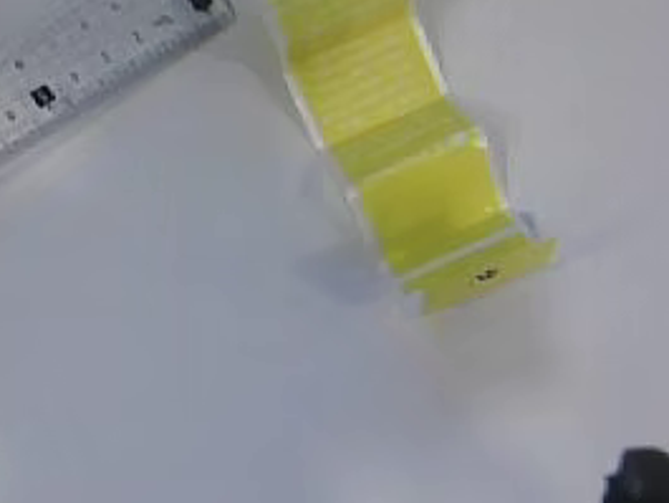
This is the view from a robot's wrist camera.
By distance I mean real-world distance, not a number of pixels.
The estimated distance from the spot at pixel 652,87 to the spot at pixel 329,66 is 84 mm.
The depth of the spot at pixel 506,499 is 306 mm.
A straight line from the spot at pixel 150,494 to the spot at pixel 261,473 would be 28 mm long.
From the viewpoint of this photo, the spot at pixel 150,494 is 310 mm away.
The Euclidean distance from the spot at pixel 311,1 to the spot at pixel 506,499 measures 131 mm.
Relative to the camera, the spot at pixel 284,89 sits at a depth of 330 mm.
